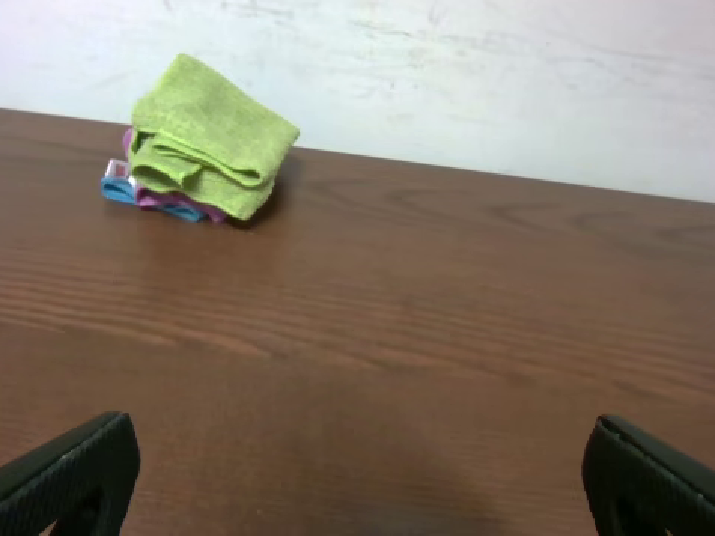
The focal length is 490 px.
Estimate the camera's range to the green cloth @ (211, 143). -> 41.1 centimetres
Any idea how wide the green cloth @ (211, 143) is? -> 13.0 centimetres
